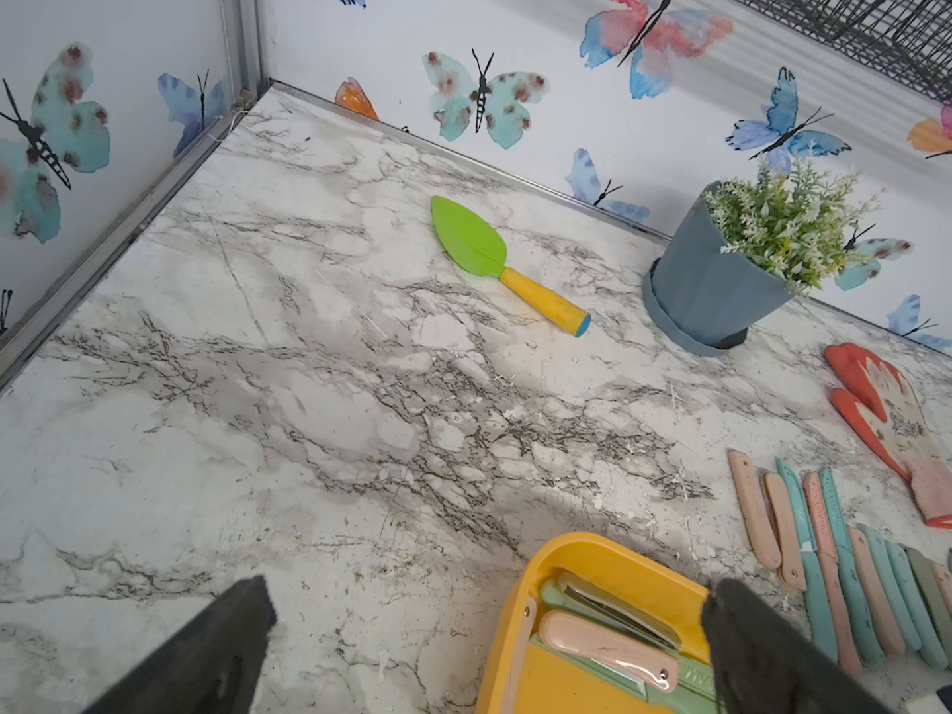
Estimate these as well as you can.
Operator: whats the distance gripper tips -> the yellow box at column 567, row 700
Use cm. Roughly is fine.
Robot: Around 26 cm, I'd say.
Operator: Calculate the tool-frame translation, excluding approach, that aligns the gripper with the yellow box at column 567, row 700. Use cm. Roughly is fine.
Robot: Move the gripper 6 cm right and 23 cm down.
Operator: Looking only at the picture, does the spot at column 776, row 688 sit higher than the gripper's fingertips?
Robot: No.
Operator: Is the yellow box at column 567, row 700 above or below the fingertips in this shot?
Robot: In the shot, the yellow box at column 567, row 700 is below the fingertips.
